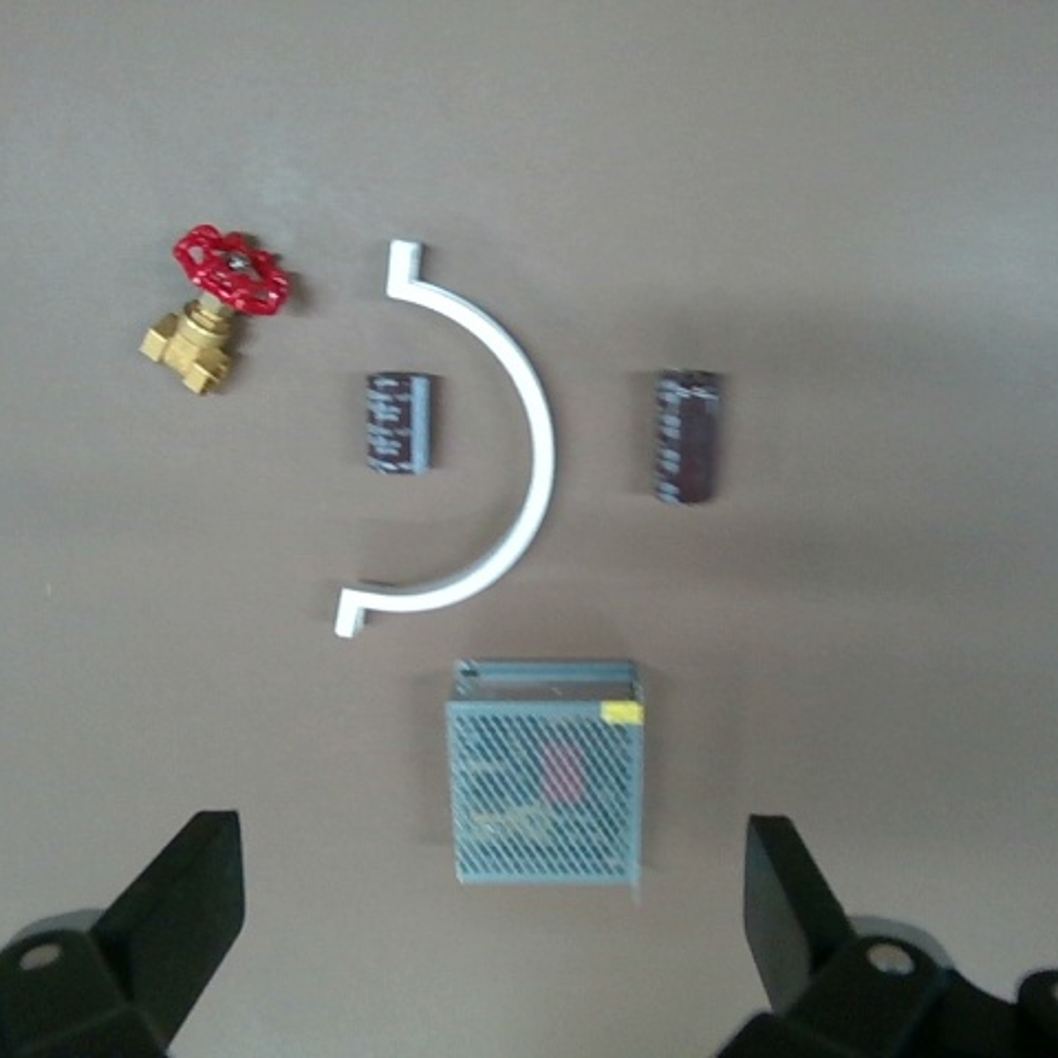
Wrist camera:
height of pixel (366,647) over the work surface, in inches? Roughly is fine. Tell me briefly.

It's 0 in up.

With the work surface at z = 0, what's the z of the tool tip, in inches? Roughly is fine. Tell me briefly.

The tips are 11 in up.

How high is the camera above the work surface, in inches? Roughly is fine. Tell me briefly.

It's 17 in up.

